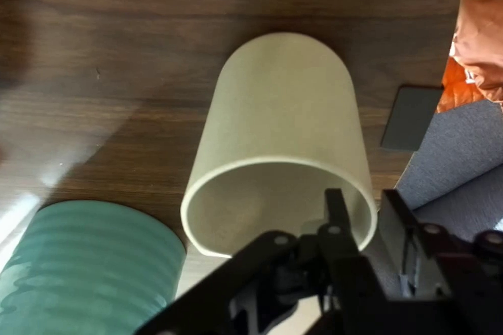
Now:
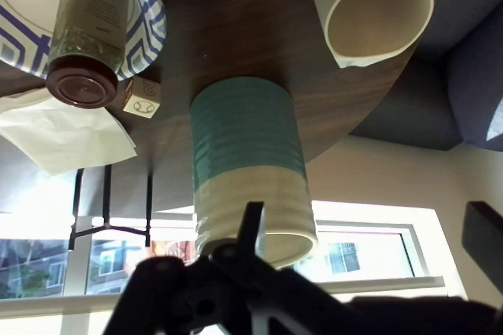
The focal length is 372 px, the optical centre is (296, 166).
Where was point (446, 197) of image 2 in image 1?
out of view
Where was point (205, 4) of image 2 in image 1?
[69, 100]
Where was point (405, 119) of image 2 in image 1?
hidden
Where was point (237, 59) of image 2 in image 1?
[111, 181]
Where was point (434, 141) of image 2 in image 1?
hidden
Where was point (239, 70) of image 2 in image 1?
[112, 194]
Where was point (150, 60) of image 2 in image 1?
out of view
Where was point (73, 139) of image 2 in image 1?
out of view
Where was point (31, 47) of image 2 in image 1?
out of view
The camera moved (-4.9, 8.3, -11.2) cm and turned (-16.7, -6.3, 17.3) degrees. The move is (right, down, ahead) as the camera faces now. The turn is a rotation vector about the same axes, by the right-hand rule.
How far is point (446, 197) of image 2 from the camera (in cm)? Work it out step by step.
In image 1: out of view, so can't triangulate
Depth: about 171.3 cm
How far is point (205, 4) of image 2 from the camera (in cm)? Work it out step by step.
In image 1: (69, 100)
Lens distortion: small
With the camera's turn undone = (69, 100) rotated by (16.7, 6.3, -17.3) degrees = (83, 57)
Disparity in x = 83 - 205 = -122 px
Pixels from centre = 83 - 296 = -213 px
Depth = (focal length * move right - pixels from centre * move ahead) / disparity = (372 * (-4.9) - (-213) * (-11.2)) / (-122) = (-1822.8 - 2385.6) / (-122) = -4208.4 / (-122) = 34.5 cm
